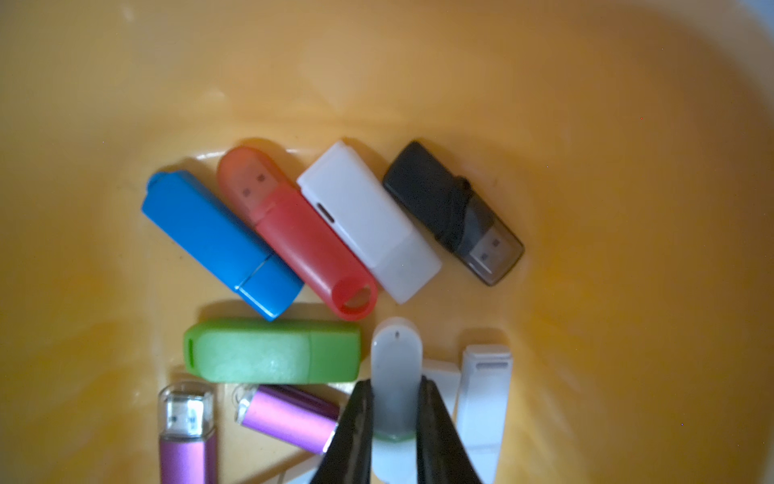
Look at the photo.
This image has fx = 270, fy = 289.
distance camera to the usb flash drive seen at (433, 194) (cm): 8.6
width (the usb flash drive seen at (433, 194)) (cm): 1.8
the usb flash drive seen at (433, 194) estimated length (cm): 5.2
